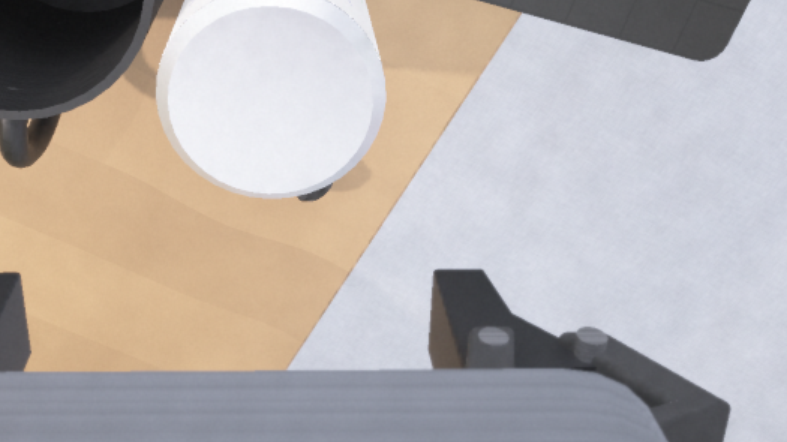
How far are the tips of the gripper jaws from the can at pixel <273, 59>?
A: 0.095m
B: 0.043m
A
Quick check: fingertips to pixel <711, 5>, along the approach axis, how far?
A: 0.935m
B: 1.964m
C: 0.445m
D: 0.212m
D
Camera view: pixel <711, 5> left or right of the gripper?
A: left
B: right
B
